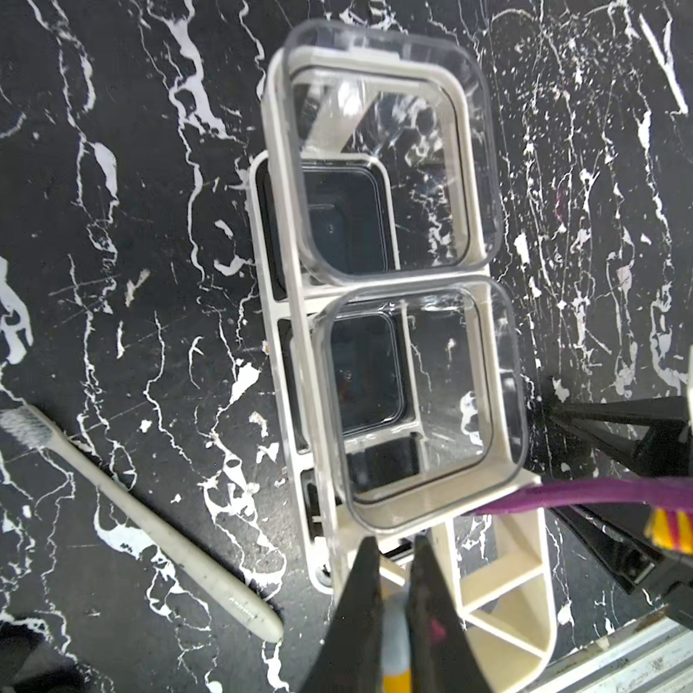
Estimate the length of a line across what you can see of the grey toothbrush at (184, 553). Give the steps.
Physical size ≈ 18.1 cm
Endpoints: (9, 410), (283, 634)
Apparent size = √((283 − 9)² + (634 − 410)²) = 354 px
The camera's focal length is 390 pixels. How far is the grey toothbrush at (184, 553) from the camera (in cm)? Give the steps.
Distance from the camera = focal length × physical size / apparent size = 390 × 18.1 / 354 = 19.9 cm
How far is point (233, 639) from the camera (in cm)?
22.8
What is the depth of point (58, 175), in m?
0.200
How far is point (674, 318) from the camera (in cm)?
31.3
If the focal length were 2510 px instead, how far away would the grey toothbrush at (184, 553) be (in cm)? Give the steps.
Distance from the camera = focal length × physical size / apparent size = 2510 × 18.1 / 354 = 128.3 cm
